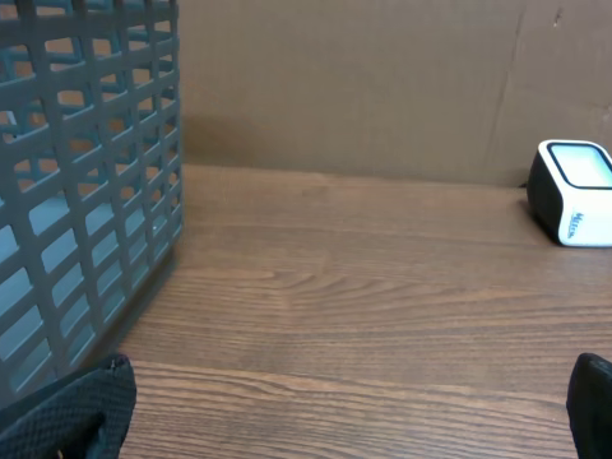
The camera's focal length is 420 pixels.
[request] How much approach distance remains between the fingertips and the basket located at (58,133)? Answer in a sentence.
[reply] The axial distance from the jaws to the basket is 5.0 inches.
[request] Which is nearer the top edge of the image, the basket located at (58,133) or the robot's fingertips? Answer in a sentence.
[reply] The basket located at (58,133) is closer to the top edge than the robot's fingertips.
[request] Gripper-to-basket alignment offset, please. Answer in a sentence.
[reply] Aligning the claw with the basket in the tool frame takes 5.4 inches to the left and 1.1 inches up.
